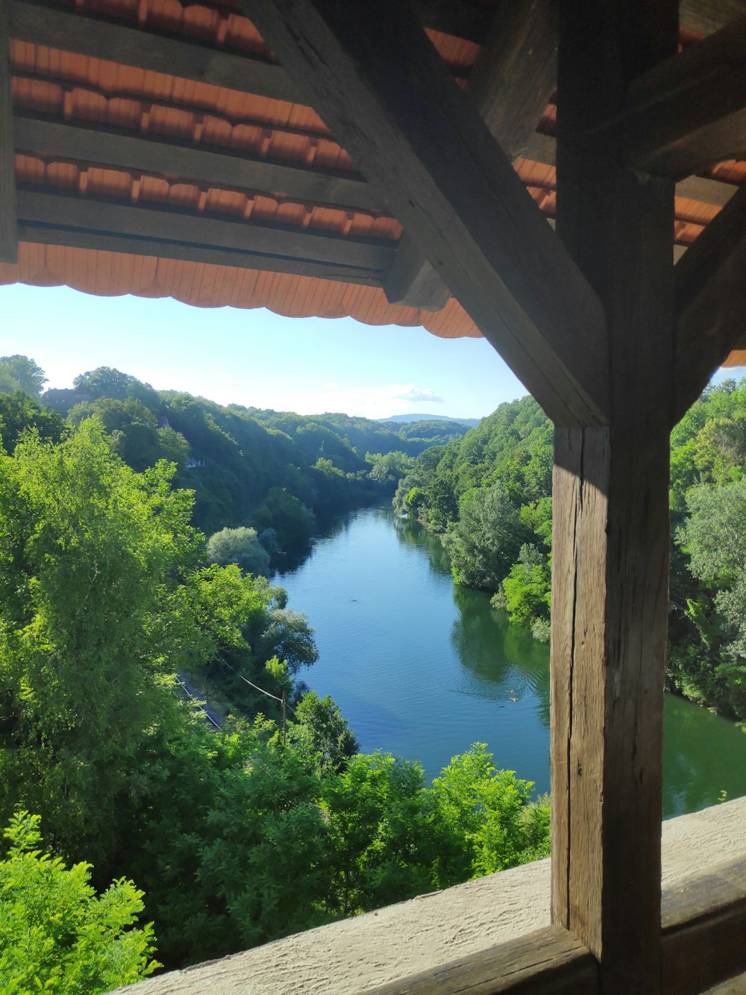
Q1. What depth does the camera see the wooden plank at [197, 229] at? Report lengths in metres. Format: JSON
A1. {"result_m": 2.466}

